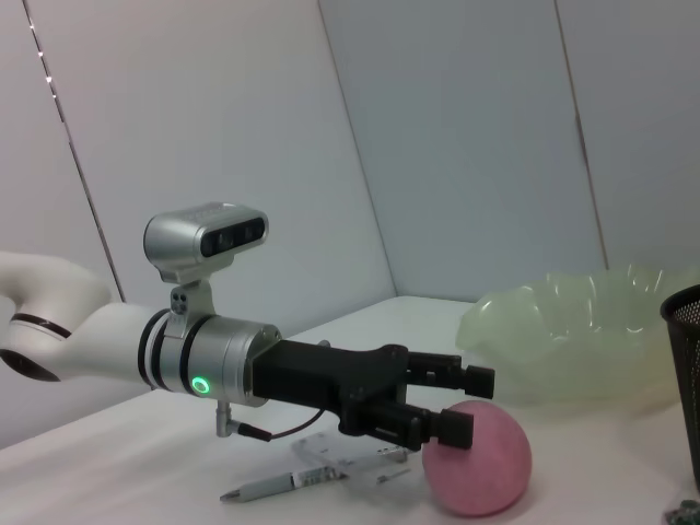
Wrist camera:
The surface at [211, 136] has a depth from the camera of 35.6 inches.
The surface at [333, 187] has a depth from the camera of 38.8 inches.
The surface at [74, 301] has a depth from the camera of 19.9 inches.
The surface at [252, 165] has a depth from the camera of 36.6 inches.
